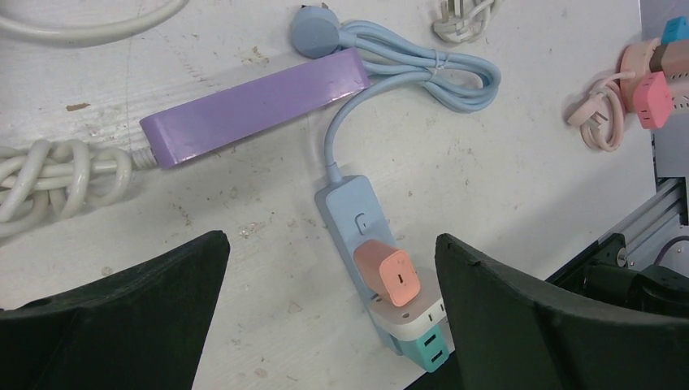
### From which side of the photo should a sideways-moving cover start so that the lilac strip at (252, 101) stays visible longer than the orange plug, left or right?
right

### As the wrist camera sees it, which direction, left or right, brings the gripper toward contact with the lilac strip at (252, 101)?
left

